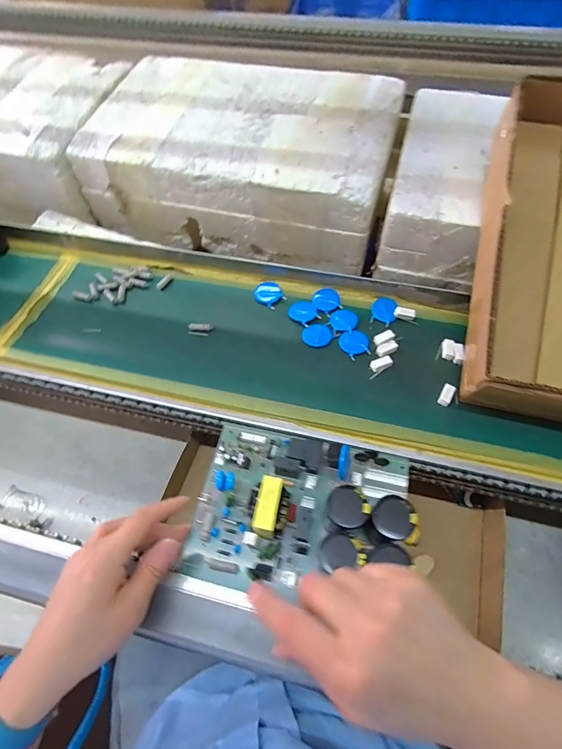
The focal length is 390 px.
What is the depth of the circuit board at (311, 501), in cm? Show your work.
Edges: (192, 516), (418, 518)
Physical span ≈ 19.6 cm
Span in pixels = sqrt((418 - 192)^2 + (518 - 516)^2) = 226 px
Distance from the camera = focal length * physical span / span in pixels = 390 * 19.6 / 226 = 33.8 cm
